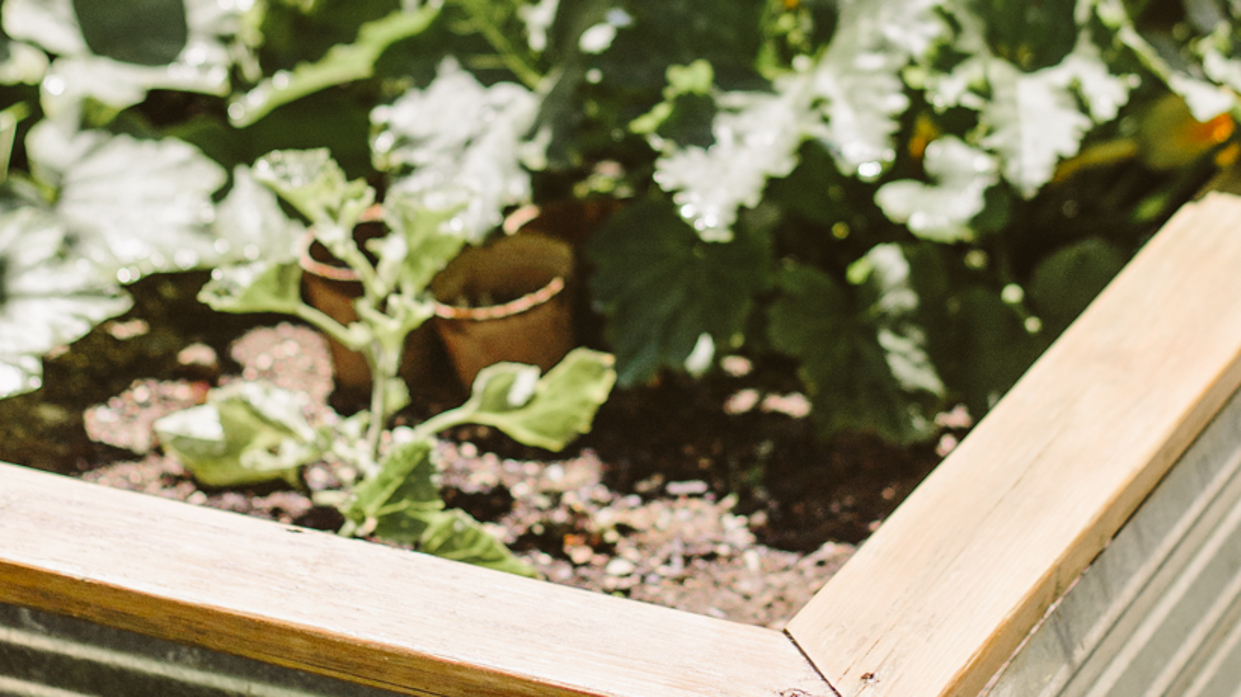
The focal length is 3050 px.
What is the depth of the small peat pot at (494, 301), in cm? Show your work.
Edge pixels: (468, 246), (468, 391)
Real size ≈ 9.6 cm
Size in pixels = 391 - 246 = 145 px
Distance = focal length * real size / size in pixels = 3050 * 9.6 / 145 = 201.9 cm
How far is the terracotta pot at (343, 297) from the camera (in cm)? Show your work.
Edge pixels: (367, 220), (352, 407)
Real size ≈ 12.6 cm
Size in pixels = sqrt((367 - 352)^2 + (407 - 220)^2) = 188 px
Distance = focal length * real size / size in pixels = 3050 * 12.6 / 188 = 204.4 cm
